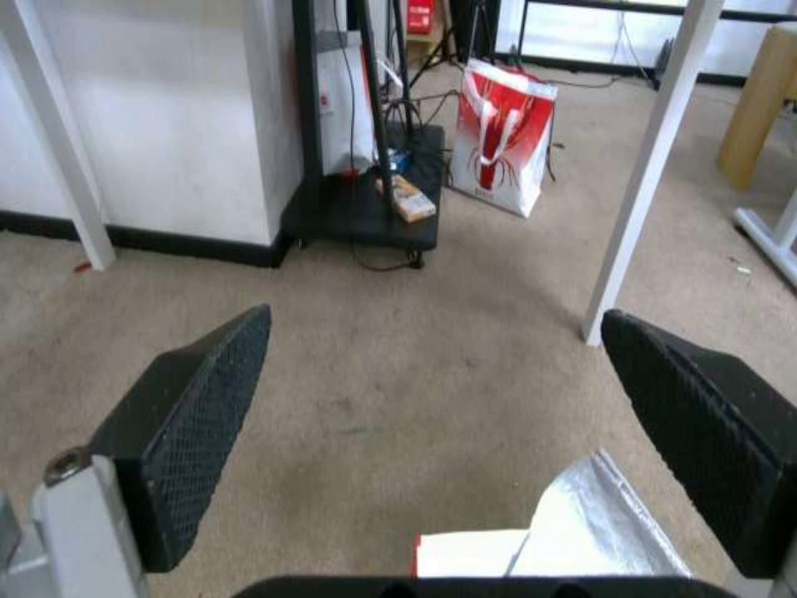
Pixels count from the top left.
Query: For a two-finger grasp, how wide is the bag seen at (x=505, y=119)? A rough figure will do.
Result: 0.28 m
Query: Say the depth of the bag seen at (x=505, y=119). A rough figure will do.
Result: 1.18 m
